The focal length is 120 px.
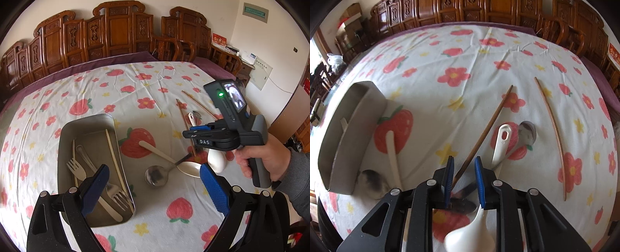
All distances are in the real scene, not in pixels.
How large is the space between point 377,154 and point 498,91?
211 millimetres

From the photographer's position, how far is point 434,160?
0.135 meters

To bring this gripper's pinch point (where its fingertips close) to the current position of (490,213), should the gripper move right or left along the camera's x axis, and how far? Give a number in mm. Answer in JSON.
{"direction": "right", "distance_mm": 27}

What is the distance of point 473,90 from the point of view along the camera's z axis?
0.176 meters

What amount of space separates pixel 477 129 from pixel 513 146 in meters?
0.050

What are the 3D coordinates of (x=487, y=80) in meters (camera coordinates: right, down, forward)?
(0.038, -0.084, 0.184)

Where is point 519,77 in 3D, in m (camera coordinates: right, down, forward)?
(0.100, -0.096, 0.184)

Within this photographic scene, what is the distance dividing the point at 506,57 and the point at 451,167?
0.244 m

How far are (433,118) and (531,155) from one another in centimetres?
13.7

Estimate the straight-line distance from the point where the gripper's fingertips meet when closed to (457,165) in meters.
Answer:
0.009

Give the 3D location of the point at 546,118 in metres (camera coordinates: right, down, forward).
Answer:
(0.120, -0.017, 0.144)

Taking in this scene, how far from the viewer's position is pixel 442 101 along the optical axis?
0.172m

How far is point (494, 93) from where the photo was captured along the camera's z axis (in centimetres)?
17.0

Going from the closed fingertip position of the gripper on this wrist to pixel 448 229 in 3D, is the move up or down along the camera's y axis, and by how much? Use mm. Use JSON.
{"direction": "down", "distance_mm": 74}

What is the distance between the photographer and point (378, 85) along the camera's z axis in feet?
0.720

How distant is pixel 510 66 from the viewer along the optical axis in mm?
199

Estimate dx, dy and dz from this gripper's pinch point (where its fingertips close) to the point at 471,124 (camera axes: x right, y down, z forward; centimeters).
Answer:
(0.8, -4.4, 2.2)

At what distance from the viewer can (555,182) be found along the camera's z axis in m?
0.107

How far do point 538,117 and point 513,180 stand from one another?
96 mm

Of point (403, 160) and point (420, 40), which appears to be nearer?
point (403, 160)

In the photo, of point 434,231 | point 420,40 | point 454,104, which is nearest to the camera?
point 434,231

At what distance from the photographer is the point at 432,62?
22.6 centimetres

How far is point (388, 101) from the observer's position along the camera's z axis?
0.616 ft

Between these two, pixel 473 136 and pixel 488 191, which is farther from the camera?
pixel 473 136

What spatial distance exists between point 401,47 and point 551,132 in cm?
50.8

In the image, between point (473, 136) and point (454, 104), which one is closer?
point (473, 136)

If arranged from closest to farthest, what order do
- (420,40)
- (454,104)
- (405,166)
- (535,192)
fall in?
(535,192) < (405,166) < (454,104) < (420,40)
